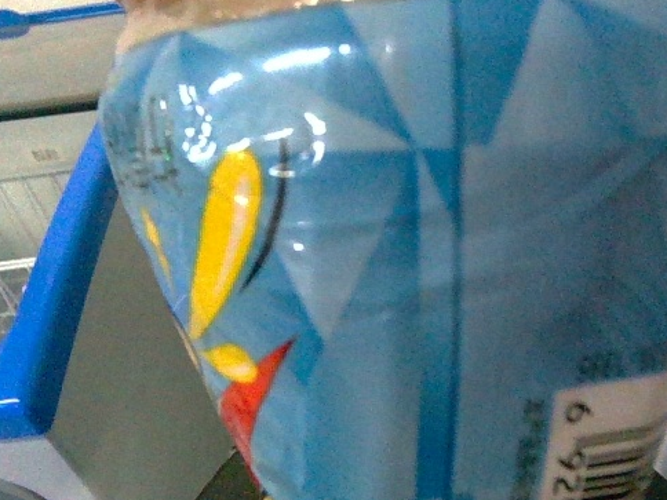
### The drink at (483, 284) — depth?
Around 5.6cm.

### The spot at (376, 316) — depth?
Around 5.7cm.

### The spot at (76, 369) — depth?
Around 32.1cm.

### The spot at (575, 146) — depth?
Around 5.4cm.

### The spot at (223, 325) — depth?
Around 6.3cm.

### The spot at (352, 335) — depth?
Around 5.8cm.

